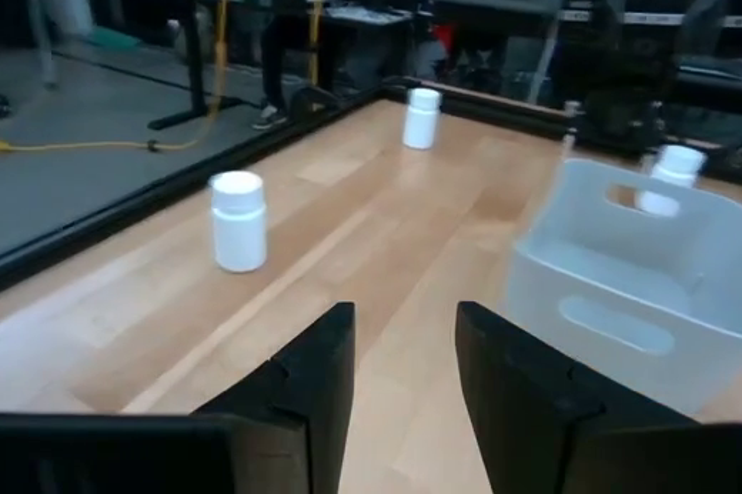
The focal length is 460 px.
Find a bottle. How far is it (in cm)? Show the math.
Pixel: (239, 200)
Opposite edges: (236, 171), (241, 271)
Size in the image = √((241 - 236)² + (271 - 171)²) = 100 px
True size ≈ 7.8 cm
Depth = focal length × true size / size in the image = 460 × 7.8 / 100 = 35.9 cm
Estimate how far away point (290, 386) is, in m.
0.066
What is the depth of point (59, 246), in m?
0.357
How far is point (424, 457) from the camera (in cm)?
24.8
